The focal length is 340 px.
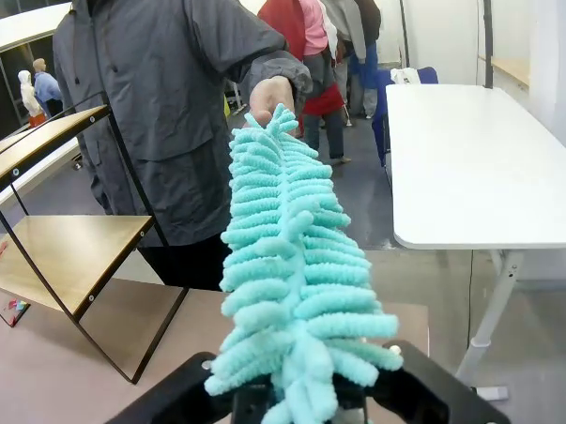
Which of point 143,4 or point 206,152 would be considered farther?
point 206,152

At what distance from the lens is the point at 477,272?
4.778 ft

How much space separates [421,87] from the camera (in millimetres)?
1359

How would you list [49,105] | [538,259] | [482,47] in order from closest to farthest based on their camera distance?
1. [538,259]
2. [482,47]
3. [49,105]

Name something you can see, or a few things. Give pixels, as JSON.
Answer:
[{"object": "duster", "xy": [285, 255]}]

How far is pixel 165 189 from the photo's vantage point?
0.654m

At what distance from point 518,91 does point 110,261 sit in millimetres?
2034

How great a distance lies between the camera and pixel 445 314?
4.290 feet

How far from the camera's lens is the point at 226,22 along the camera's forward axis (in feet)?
1.719

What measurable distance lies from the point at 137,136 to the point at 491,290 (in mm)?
1550

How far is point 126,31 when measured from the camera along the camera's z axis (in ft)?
1.678

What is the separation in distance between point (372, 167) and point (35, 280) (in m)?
2.314

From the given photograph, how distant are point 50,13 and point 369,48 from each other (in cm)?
624.0

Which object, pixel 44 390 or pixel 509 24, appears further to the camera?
pixel 509 24

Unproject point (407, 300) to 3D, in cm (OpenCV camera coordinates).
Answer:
(56.2, 39.8, 141.6)

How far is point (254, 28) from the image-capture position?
0.535 m

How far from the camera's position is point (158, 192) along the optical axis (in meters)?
0.659

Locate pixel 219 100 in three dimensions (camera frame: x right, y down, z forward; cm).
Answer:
(-12.8, -22.3, 64.6)
